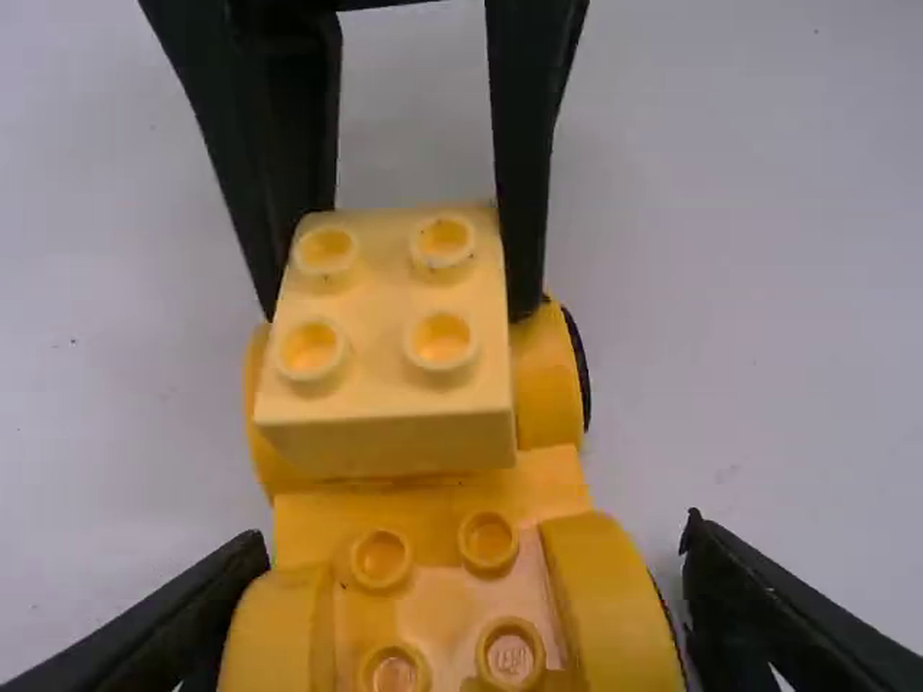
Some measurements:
Operator: Give the depth of the paler yellow block @ (390, 346) relative to the camera. Report lengths in millimeters.
Robot: 74 mm or so.
Operator: Give your best guess for how wide the paler yellow block @ (390, 346) is. Report lengths in millimeters.
Robot: About 31 mm.
